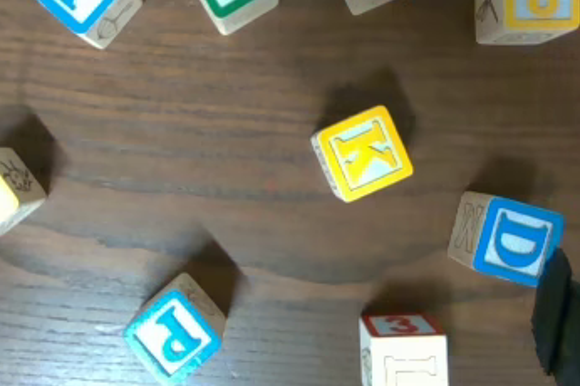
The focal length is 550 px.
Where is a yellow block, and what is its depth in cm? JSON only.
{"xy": [361, 150], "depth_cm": 21.5}
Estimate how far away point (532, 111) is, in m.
0.24
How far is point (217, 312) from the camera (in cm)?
23.6
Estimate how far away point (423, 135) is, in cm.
24.6
